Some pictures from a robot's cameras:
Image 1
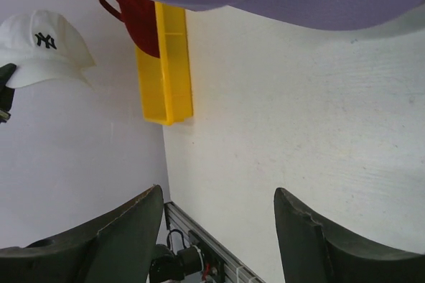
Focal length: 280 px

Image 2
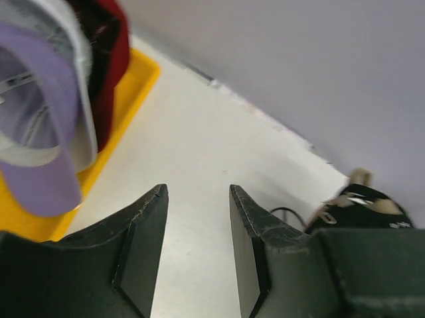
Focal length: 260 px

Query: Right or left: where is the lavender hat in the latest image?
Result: left
